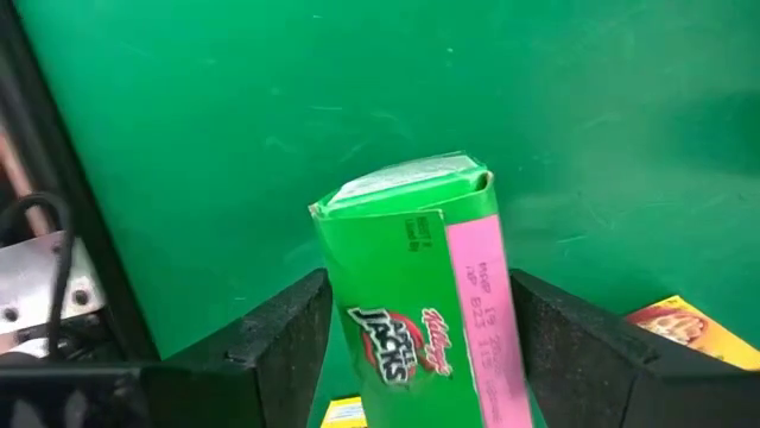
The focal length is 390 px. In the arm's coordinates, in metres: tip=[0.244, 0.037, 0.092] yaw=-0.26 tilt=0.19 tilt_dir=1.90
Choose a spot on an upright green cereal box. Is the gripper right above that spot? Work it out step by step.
Upright green cereal box: at (410, 297)
Spot straight below the gripper: (418, 284)
Offset right in the picture ≈ -0.002 m
Offset up in the picture ≈ 0.006 m (measured in the arm's xy plane; from this camera angle, the point appears below the landing spot)
Picture right, in the arm's axes = (cos(yaw), sin(yaw)) = (cos(-0.26), sin(-0.26)) = (0.966, -0.257)
Picture up, in the arm's axes = (-sin(yaw), cos(yaw)) = (0.257, 0.966)
Move = offset right * picture right + offset up * picture up = -0.002 * (0.966, -0.257) + 0.006 * (0.257, 0.966) = (0.000, 0.006) m
Target = tip + move = (0.244, 0.037) + (0.000, 0.006) = (0.244, 0.043) m
Distance to move = sqrt(0.000^2 + 0.006^2) = 0.006 m
Lined up (within 0.02 m)? 0.006 < 0.02, so yes
